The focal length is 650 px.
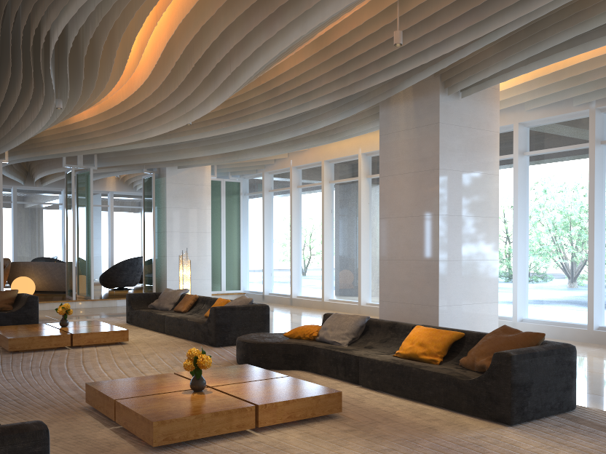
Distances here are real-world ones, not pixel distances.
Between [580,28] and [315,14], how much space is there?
259 centimetres

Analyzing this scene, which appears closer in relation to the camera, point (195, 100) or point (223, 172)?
point (195, 100)

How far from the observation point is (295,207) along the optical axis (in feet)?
53.7

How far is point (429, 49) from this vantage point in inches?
286

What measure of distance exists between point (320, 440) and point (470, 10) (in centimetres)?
434

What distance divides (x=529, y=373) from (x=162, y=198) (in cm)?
1331

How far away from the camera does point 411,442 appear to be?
14.7 feet

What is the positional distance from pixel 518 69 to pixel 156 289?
11.9 metres

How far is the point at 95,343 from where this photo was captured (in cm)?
923

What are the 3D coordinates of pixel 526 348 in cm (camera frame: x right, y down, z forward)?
(180, 98, 510)

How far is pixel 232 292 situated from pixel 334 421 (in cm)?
1331

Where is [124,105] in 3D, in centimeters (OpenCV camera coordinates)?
(-314, -212, 1164)

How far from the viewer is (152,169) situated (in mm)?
17469

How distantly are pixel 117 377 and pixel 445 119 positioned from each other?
17.6 feet

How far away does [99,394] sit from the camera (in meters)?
5.32

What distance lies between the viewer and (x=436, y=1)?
6466 millimetres

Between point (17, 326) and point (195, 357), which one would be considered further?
point (17, 326)

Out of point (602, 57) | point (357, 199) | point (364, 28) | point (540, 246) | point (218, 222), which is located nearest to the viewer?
point (364, 28)

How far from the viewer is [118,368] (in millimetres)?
7535

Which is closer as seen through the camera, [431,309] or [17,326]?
[431,309]

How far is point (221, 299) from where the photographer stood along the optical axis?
10407 millimetres

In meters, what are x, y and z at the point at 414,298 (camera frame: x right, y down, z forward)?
(1.59, 1.02, 9.09)

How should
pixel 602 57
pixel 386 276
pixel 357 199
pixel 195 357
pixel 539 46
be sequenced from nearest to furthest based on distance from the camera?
pixel 195 357 → pixel 539 46 → pixel 602 57 → pixel 386 276 → pixel 357 199
